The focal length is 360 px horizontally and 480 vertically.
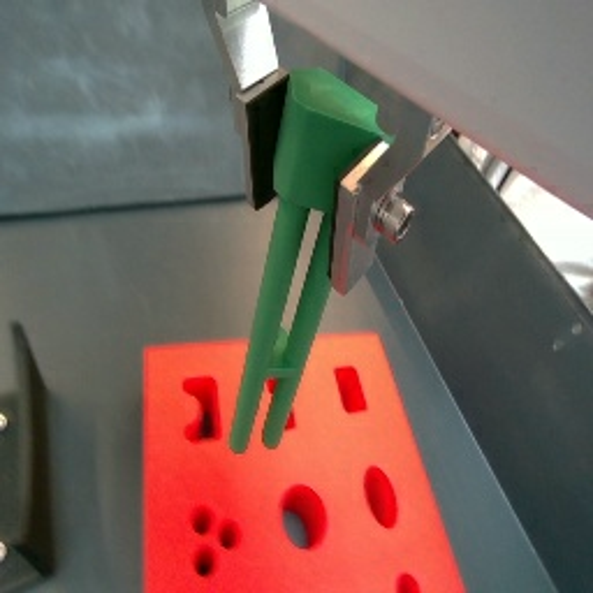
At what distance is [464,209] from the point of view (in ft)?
1.38

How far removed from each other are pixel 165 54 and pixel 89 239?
19.6cm

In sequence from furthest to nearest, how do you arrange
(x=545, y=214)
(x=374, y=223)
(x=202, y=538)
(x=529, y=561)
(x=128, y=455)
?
(x=545, y=214) → (x=529, y=561) → (x=128, y=455) → (x=202, y=538) → (x=374, y=223)

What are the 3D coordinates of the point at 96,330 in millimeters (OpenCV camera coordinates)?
(-192, 25, 357)

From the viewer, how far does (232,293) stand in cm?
42.3

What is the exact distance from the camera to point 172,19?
0.45 m

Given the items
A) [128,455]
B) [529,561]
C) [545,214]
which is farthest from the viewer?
[545,214]

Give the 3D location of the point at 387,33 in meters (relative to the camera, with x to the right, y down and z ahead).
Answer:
(0.018, -0.036, 0.066)

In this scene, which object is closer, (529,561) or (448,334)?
(529,561)

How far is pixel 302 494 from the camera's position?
0.29 m

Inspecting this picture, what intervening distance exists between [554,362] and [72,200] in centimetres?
52.8

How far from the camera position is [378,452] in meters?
0.32

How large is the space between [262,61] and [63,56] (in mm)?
393

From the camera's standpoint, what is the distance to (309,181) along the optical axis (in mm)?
125

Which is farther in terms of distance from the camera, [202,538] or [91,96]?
[91,96]

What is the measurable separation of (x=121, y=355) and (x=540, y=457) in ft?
1.39

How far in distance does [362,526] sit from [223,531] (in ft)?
0.35

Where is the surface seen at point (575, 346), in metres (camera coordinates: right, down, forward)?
(0.268, 0.035, 0.335)

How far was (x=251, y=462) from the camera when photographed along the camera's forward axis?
28.3cm

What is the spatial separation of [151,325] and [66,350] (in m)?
0.08

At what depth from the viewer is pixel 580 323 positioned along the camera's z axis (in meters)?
0.33

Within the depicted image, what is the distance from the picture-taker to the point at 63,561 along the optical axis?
263 mm

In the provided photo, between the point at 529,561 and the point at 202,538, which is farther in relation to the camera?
the point at 529,561
